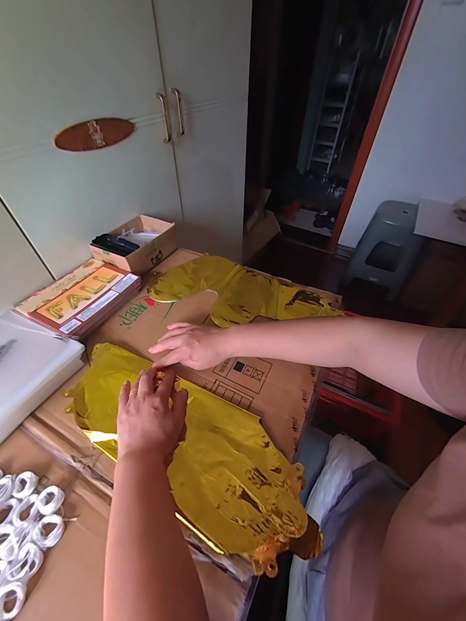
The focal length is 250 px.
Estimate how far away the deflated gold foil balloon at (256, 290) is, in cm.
56.8
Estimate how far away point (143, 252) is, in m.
0.615
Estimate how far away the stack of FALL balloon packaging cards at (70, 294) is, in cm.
53.8
